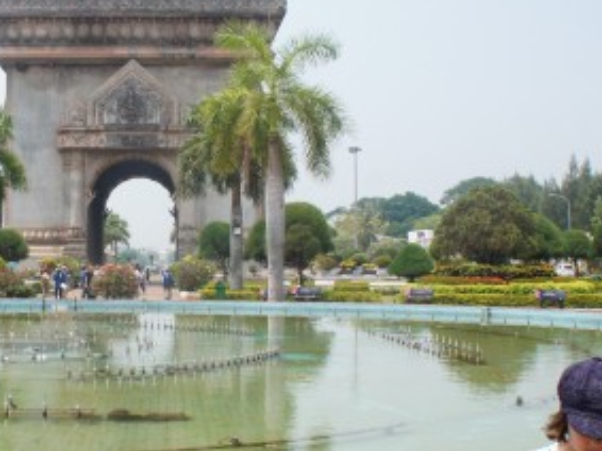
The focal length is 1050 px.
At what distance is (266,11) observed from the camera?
52.5 meters

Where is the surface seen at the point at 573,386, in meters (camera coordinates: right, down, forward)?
(0.78, 0.47, 3.14)

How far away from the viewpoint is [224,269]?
5080 centimetres

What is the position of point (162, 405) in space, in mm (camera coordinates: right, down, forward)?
(-1683, 2190, 12653)

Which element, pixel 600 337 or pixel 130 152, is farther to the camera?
pixel 130 152

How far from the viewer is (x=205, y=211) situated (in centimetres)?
5154

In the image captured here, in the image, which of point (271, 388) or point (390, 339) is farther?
point (390, 339)

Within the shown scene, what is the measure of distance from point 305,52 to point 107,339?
553 inches

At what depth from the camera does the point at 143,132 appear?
5020 centimetres

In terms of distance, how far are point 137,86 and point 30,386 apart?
1481 inches

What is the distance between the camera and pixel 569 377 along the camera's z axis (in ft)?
10.4

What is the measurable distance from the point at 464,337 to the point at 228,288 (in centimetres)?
1661

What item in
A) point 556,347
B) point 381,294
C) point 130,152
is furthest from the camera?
point 130,152

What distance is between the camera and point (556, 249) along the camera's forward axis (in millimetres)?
59165

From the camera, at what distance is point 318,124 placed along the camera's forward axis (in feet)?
108

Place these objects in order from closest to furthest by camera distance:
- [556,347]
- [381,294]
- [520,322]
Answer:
[556,347]
[520,322]
[381,294]

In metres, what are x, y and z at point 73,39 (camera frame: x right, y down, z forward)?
(-11.36, -9.32, 51.50)

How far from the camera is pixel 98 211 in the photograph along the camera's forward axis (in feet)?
186

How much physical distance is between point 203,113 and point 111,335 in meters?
13.8

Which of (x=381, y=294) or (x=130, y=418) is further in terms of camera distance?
(x=381, y=294)

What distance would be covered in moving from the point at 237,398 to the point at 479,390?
3393mm

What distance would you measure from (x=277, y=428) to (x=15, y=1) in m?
44.1

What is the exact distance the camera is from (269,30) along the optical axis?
173 ft
